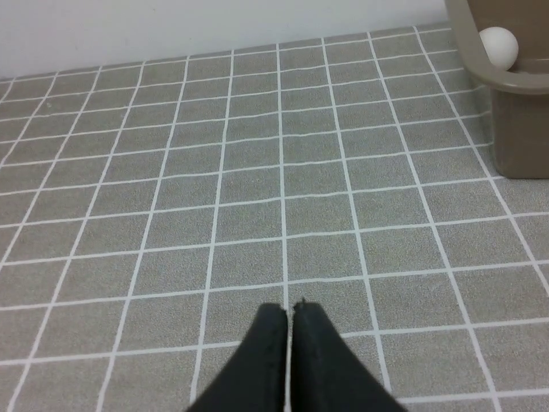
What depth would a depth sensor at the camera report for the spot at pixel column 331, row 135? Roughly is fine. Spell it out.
Forty-two centimetres

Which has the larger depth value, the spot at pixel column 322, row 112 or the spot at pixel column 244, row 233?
The spot at pixel column 322, row 112

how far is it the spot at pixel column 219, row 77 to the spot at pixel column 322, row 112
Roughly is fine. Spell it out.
Twelve centimetres

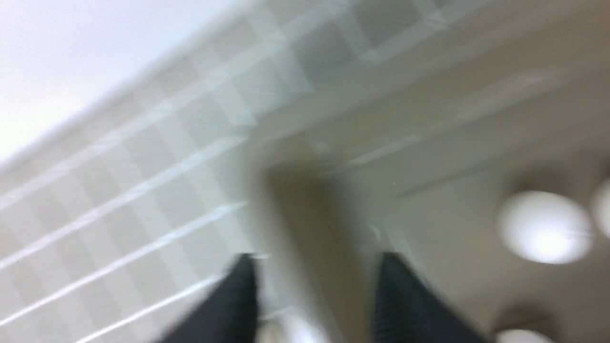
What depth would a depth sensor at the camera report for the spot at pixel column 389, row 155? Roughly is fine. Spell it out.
Twenty-eight centimetres

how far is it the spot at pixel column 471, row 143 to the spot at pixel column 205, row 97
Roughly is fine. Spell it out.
Eighteen centimetres

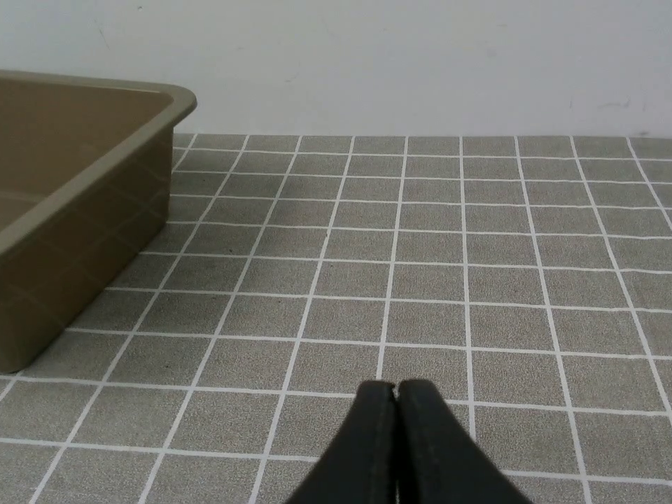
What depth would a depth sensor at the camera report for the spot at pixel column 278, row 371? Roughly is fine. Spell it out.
Thirty-five centimetres

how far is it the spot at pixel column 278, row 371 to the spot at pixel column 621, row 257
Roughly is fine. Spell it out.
Twenty-four centimetres

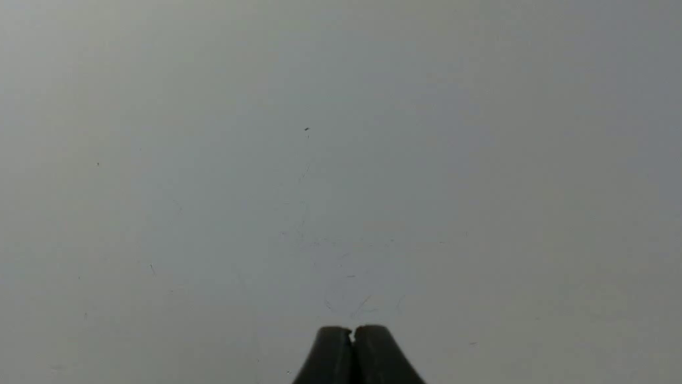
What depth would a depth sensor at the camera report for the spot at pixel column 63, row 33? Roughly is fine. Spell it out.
Sixty-seven centimetres

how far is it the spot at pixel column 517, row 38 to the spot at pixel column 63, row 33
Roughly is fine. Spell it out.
Forty-eight centimetres

